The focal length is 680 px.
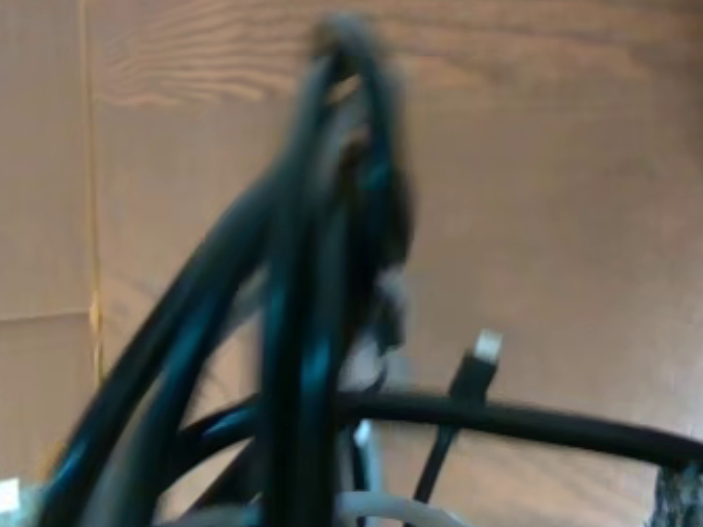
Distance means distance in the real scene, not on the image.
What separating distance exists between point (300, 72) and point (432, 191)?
152 mm

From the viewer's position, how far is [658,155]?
0.790 feet

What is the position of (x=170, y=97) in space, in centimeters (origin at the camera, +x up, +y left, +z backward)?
(14.8, 15.7, -64.9)

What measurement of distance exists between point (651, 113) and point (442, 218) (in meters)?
0.127

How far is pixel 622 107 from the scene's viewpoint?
0.252m

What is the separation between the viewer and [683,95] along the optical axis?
23.0 centimetres

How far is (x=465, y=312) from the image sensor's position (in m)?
0.336

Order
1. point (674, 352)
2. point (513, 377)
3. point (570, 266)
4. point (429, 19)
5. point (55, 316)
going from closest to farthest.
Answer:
point (674, 352)
point (570, 266)
point (513, 377)
point (429, 19)
point (55, 316)

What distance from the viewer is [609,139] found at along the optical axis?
25.8 centimetres

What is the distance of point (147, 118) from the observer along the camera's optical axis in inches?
27.61

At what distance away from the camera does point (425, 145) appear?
13.92 inches

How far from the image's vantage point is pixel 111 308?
86.3 cm

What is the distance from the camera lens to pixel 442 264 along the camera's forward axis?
1.142ft

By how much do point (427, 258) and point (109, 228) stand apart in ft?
1.895

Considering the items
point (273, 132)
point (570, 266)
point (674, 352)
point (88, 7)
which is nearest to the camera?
point (674, 352)

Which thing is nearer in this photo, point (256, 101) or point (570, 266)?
point (570, 266)

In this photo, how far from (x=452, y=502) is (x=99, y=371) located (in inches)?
27.07

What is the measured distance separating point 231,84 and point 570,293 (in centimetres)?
35.2

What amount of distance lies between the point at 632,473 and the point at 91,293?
78.6 centimetres

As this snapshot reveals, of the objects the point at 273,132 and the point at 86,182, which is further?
the point at 86,182

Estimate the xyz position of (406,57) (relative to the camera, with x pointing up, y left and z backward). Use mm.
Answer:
(108, -30, -362)

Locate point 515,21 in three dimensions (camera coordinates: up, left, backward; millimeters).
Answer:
(107, -73, -296)

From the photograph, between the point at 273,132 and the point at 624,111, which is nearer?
the point at 624,111
